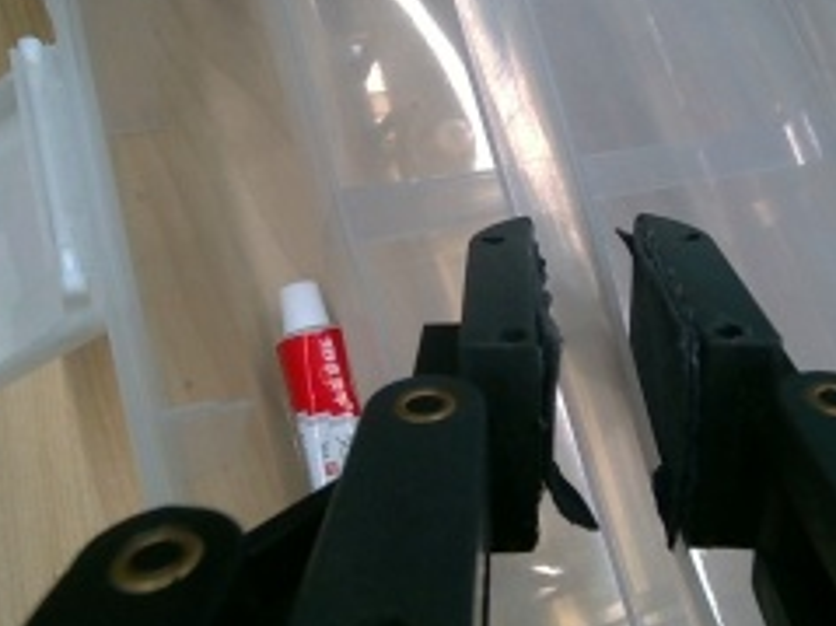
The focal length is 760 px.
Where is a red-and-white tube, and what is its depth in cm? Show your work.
Position in the image: (320, 393)
Endpoints: (288, 389), (350, 375)
Size in the image = √((350 − 288)² + (389 − 375)²) = 64 px
True size ≈ 1.9 cm
Depth = focal length × true size ÷ size in the image = 760 × 1.9 ÷ 64 = 22.6 cm
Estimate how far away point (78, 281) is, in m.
0.156
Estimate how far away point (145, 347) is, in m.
0.158
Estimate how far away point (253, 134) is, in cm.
28.4
